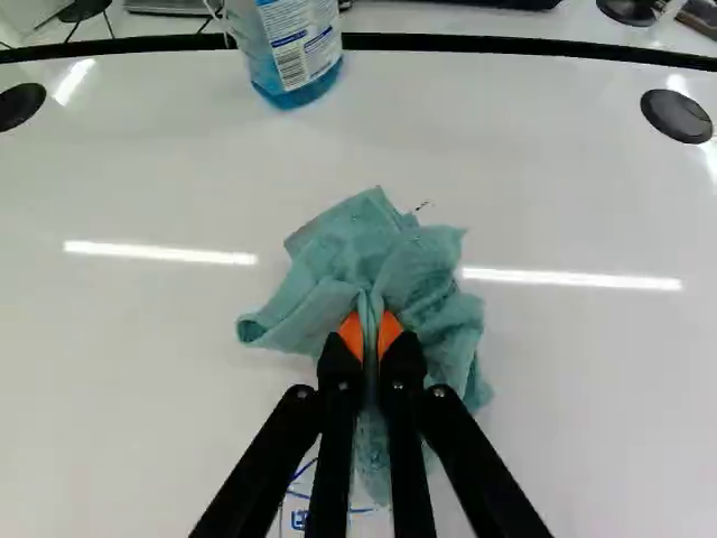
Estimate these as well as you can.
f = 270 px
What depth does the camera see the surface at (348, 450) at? That's 9.8 centimetres.
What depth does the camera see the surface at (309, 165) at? That's 27.7 centimetres.
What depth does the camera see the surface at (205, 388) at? That's 20.1 centimetres.
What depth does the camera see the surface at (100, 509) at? That's 17.0 centimetres.
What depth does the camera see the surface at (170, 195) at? That's 26.4 centimetres.
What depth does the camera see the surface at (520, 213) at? That's 25.6 centimetres.
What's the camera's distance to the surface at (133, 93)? Estimated at 31.6 centimetres.
